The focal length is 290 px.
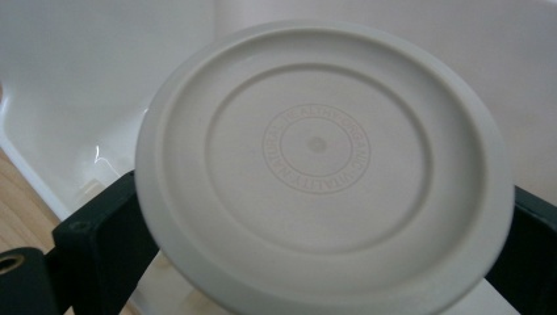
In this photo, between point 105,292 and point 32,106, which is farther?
point 32,106

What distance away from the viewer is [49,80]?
0.425 ft

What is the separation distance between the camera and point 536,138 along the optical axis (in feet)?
0.370

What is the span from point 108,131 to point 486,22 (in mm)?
188

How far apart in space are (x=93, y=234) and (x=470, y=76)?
0.455 feet

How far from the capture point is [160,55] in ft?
0.557

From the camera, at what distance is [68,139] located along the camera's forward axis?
14.8 cm

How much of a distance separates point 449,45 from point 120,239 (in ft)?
0.436

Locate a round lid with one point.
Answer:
(321, 168)

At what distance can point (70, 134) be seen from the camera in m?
0.148

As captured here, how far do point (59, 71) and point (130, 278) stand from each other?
0.111m

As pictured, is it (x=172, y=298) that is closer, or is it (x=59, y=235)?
(x=59, y=235)

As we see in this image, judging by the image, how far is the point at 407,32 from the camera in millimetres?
121

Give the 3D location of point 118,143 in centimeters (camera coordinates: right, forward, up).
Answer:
(-9.4, 16.8, 0.8)

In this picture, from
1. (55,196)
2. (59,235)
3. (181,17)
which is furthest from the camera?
(181,17)

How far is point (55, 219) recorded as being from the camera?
0.147 meters

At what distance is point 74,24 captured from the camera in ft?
0.418

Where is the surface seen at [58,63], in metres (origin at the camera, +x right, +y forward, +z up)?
(-0.100, 0.130, 0.043)
